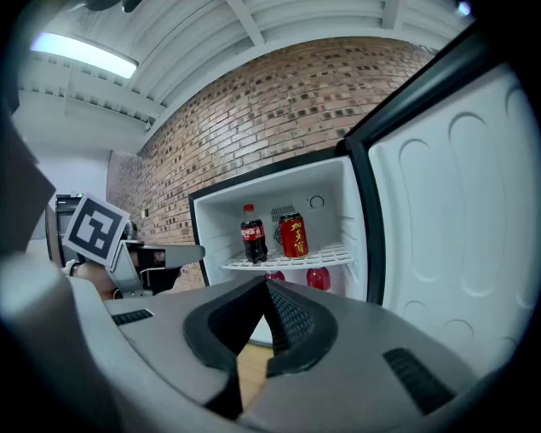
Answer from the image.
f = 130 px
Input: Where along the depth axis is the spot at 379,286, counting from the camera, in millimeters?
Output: 137 mm
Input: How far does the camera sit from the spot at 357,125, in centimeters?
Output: 13.3 cm
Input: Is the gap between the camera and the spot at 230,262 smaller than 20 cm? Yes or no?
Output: No
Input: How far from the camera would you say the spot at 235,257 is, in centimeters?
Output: 41.9 cm
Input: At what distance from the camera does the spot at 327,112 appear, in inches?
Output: 21.4 in
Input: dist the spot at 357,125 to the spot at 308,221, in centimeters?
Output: 32.1 cm
